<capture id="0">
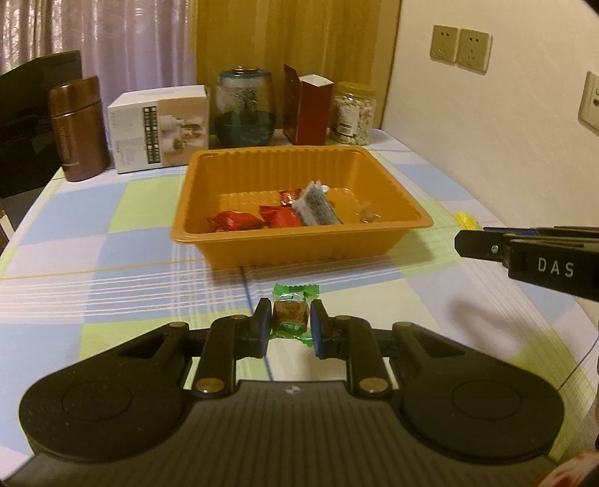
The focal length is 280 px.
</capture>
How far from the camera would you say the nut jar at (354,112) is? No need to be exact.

56 cm

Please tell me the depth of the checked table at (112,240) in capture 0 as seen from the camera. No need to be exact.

31 cm

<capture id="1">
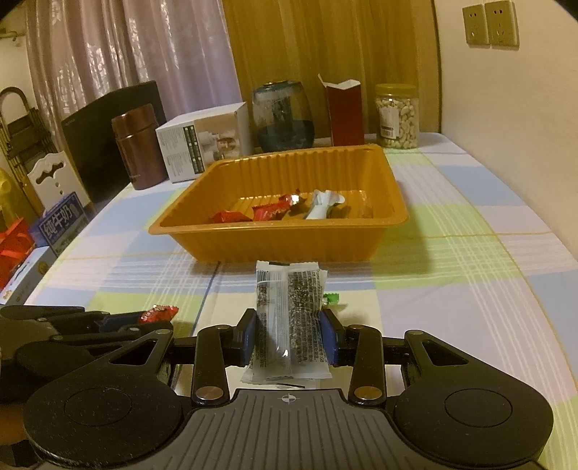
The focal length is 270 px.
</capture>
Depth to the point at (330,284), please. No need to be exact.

26 cm

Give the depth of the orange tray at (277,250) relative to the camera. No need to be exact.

28 cm

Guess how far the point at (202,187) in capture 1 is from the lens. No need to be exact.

37 cm

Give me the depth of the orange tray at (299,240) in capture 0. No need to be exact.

27 cm

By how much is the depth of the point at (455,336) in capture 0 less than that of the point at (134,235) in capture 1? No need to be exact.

17 cm

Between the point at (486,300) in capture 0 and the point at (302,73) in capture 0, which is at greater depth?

the point at (302,73) in capture 0

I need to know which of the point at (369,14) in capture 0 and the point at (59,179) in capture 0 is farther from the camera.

the point at (369,14) in capture 0

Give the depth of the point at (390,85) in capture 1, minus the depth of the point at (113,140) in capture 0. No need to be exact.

7 cm

